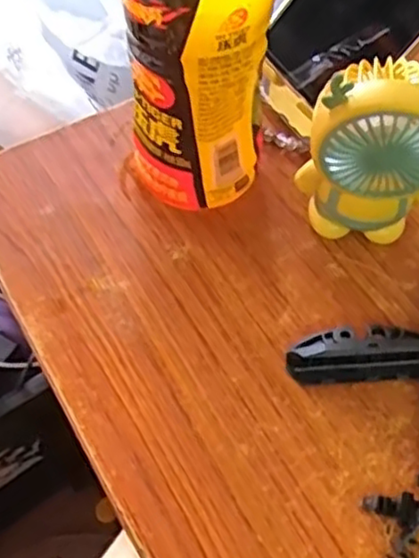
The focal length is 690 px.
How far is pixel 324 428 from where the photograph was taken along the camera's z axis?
325 millimetres

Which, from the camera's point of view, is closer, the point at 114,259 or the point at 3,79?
the point at 114,259

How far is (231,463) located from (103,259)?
124 mm

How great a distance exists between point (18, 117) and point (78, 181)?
128mm

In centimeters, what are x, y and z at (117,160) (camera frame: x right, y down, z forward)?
(-5.4, -7.0, 40.6)

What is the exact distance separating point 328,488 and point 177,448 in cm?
6.8

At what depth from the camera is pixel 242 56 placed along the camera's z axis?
298 millimetres

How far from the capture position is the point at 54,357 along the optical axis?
340mm

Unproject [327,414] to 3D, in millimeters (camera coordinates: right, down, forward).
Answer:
(55, 63, 328)

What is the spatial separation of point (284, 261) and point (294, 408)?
0.265 ft

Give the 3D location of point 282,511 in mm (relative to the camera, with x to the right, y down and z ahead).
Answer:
(31, 99, 306)

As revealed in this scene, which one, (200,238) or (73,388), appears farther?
(200,238)

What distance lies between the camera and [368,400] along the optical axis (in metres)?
0.330

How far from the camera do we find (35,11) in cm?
61.6

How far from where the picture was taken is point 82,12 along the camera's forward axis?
25.59 inches

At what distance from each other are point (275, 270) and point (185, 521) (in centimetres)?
13.1

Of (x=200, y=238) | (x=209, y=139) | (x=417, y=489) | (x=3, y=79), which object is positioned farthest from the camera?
(x=3, y=79)

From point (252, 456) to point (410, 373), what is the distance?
0.085 m

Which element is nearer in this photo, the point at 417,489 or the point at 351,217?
the point at 417,489

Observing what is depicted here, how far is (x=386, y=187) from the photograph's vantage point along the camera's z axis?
332 mm

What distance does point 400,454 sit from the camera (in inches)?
12.51

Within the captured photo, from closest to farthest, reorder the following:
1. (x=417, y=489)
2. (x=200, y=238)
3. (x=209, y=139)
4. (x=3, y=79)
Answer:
(x=417, y=489)
(x=209, y=139)
(x=200, y=238)
(x=3, y=79)

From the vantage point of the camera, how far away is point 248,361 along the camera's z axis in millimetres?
341
